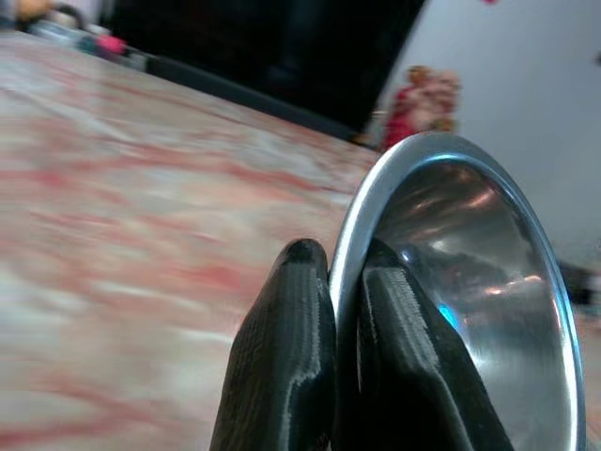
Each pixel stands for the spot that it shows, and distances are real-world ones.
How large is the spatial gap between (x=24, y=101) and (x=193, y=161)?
0.664 ft

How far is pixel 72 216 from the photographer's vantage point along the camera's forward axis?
29.8cm

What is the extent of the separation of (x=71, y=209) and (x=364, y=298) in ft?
1.01

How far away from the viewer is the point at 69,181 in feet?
1.10

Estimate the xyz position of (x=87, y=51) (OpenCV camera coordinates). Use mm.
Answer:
(-664, -536, 1168)

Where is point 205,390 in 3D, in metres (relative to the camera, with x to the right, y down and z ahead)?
(-0.055, 0.094, 0.213)

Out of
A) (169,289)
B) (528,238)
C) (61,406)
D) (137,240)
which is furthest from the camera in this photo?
(137,240)

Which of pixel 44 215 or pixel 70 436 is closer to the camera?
pixel 70 436

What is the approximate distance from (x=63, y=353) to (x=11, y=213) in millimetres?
136

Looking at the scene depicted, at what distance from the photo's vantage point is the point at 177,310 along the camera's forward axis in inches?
10.04

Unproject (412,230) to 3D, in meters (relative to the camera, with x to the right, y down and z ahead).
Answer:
(0.042, 0.002, 0.145)

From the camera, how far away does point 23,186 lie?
0.31 metres

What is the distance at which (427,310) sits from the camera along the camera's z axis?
0.218ft

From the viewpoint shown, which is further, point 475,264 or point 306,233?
point 306,233

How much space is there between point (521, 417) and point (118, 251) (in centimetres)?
26.7

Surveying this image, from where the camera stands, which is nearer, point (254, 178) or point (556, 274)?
point (556, 274)

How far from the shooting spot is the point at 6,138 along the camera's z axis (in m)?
0.36

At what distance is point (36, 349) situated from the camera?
197mm

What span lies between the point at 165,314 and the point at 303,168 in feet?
1.32

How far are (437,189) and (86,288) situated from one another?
22.2 centimetres

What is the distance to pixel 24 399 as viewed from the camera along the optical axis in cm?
17.5

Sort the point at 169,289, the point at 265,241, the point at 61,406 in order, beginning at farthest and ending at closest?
the point at 265,241, the point at 169,289, the point at 61,406

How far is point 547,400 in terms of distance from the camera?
0.14 metres
